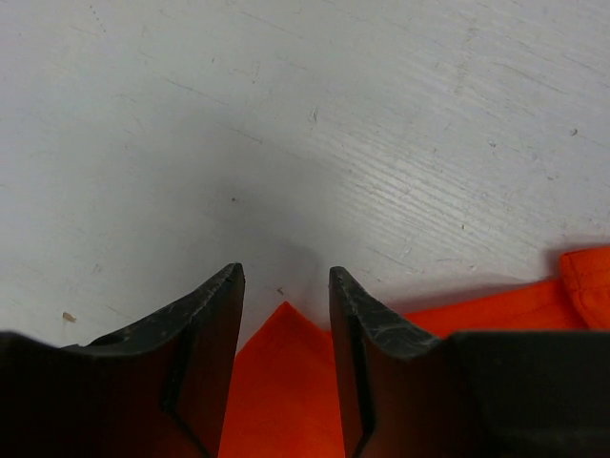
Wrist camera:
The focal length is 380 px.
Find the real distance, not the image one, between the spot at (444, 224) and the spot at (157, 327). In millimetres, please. About 129 mm.
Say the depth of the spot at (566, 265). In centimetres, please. About 15.8 cm.
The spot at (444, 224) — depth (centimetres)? About 16.6 cm.
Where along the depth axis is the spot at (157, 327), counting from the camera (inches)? About 3.4 in.
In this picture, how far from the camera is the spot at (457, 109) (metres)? About 0.161 m.
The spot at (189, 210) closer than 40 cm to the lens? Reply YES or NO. YES.
